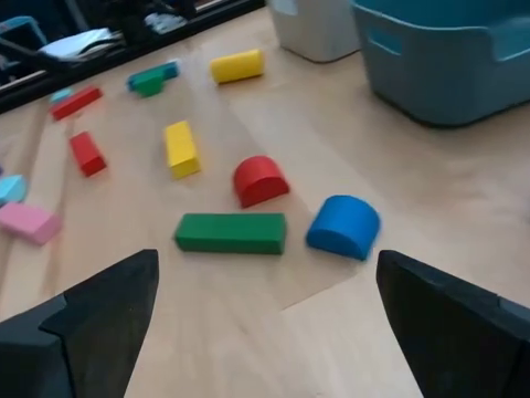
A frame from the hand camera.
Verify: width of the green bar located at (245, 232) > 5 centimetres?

no

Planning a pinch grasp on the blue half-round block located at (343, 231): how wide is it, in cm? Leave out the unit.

3.5

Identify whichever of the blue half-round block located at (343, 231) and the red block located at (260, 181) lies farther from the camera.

red block

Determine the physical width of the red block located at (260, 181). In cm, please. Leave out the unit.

3.5

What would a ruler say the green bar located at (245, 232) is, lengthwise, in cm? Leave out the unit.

7.5

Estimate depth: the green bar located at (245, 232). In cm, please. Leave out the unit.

22.6

